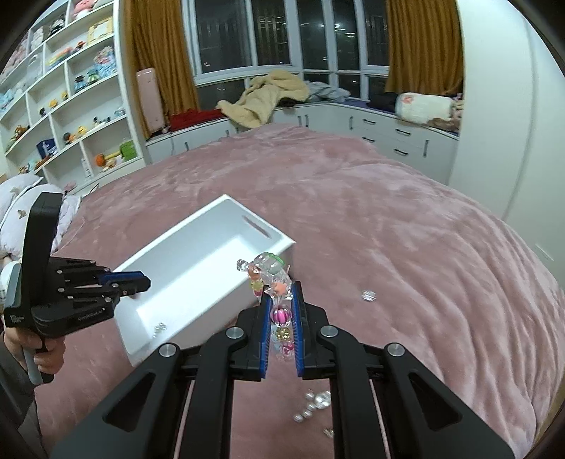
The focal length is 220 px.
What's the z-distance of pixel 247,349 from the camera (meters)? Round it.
About 0.07 meters
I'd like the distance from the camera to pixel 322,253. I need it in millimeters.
About 409 millimeters
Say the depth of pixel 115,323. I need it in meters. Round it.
About 0.31 meters
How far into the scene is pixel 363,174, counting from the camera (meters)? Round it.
About 0.62 meters
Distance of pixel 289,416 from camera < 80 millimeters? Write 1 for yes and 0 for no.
0
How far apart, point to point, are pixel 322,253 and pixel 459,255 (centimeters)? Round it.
About 30 centimeters
